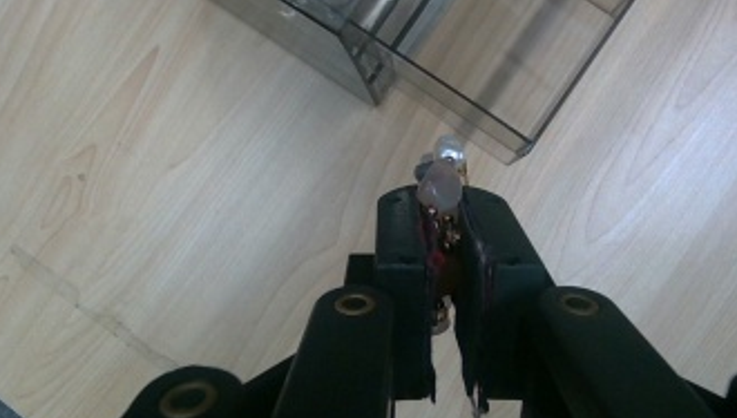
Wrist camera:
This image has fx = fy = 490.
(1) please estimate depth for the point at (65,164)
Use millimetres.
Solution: 312
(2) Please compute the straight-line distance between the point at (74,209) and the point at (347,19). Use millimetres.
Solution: 227
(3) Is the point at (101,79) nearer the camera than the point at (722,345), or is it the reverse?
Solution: point at (722,345)
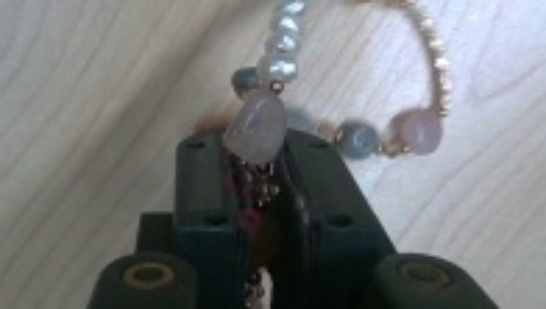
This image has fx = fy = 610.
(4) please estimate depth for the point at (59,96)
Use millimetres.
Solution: 134
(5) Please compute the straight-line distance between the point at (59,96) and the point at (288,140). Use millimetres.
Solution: 57
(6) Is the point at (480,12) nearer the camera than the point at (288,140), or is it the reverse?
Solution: point at (288,140)
